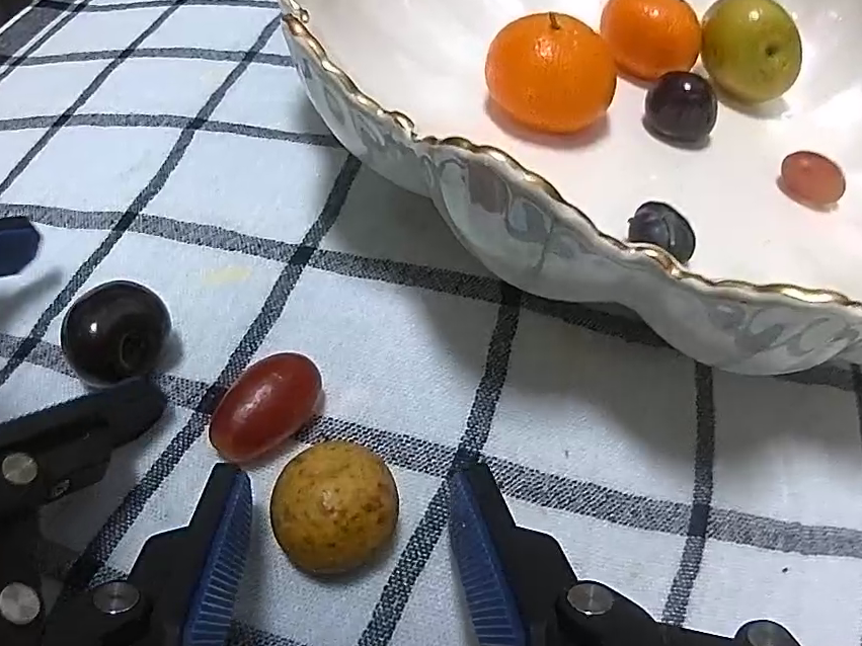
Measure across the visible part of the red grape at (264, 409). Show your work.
Real size: about 3.0 cm
Edges: (219, 455), (313, 361)
Size in the image = sqrt((313 - 219)^2 + (455 - 361)^2) = 133 px
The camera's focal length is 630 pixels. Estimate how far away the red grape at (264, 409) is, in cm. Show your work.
Depth = focal length * real size / size in the image = 630 * 3.0 / 133 = 14.2 cm
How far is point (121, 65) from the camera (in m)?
0.25
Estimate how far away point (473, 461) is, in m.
0.14
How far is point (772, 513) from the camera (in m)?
0.12
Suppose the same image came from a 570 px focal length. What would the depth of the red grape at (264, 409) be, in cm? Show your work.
Depth = focal length * real size / size in the image = 570 * 3.0 / 133 = 12.9 cm
